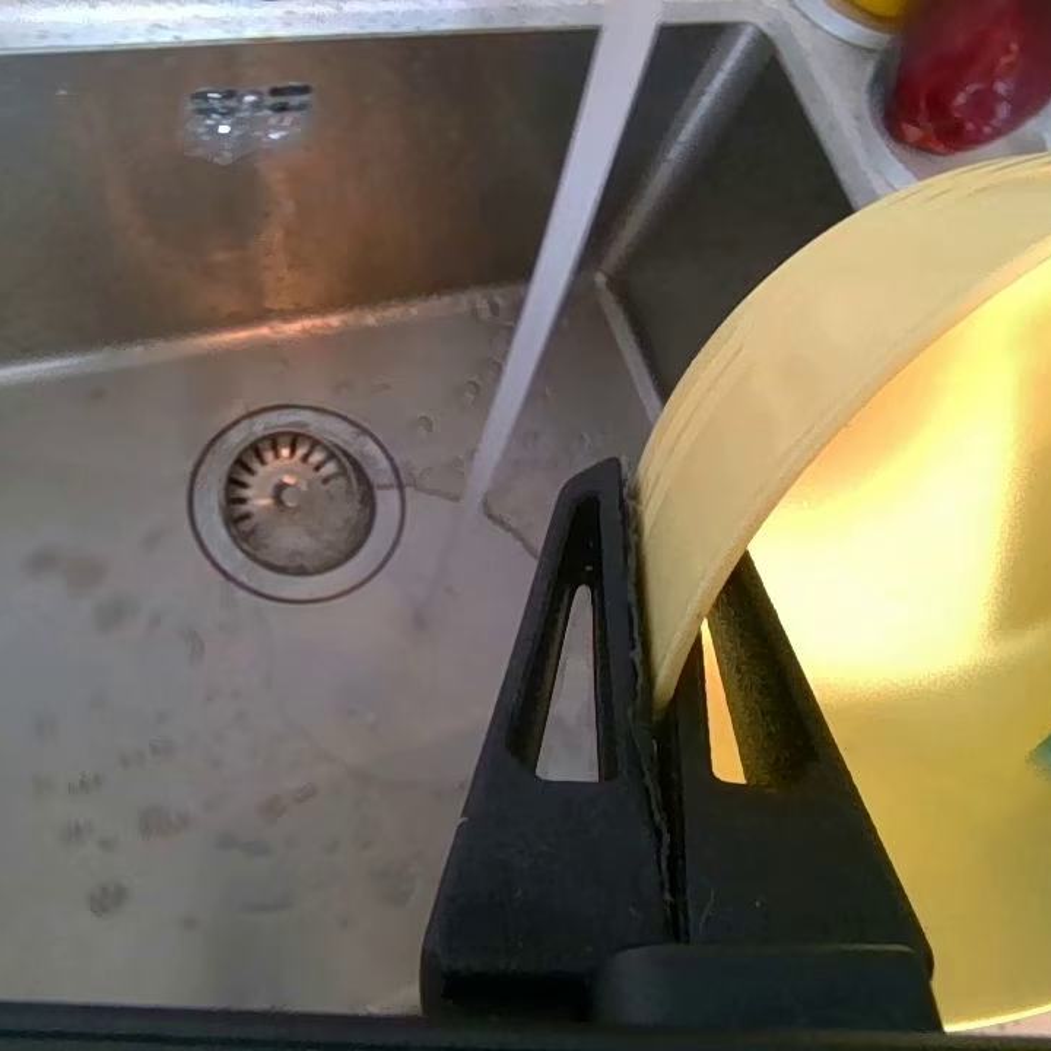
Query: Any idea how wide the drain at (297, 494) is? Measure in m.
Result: 0.118
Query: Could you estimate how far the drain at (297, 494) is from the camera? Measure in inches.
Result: 21.7
